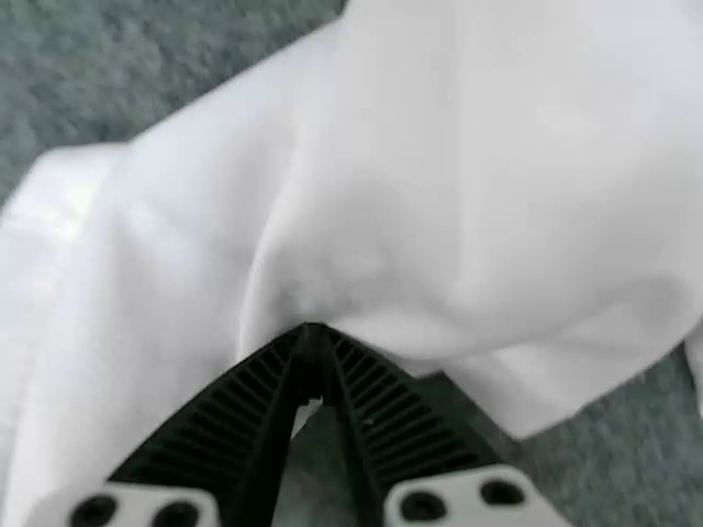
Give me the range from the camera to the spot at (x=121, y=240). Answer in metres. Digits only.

0.124

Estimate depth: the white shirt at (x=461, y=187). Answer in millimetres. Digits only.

130

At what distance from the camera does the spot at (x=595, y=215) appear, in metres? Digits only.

0.129

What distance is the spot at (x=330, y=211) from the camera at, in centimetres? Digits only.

12.6

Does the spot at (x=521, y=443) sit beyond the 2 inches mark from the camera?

yep

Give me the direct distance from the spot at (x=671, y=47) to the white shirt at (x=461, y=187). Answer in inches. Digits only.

2.6

